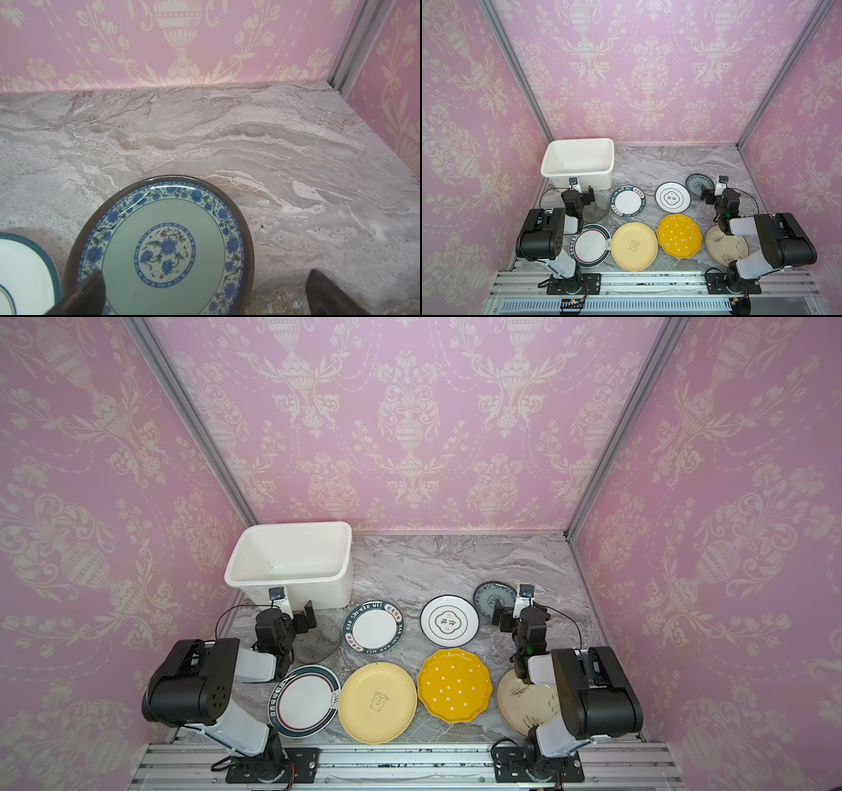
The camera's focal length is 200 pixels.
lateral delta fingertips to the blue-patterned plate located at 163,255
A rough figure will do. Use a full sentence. Measured sideways from the fingers, the position of the blue-patterned plate located at 163,255 is 3 centimeters to the left.
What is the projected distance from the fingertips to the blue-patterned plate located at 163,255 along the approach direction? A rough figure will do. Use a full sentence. Depth-wise, along the approach, the blue-patterned plate located at 163,255 lies in front of the fingers by 7 centimeters.
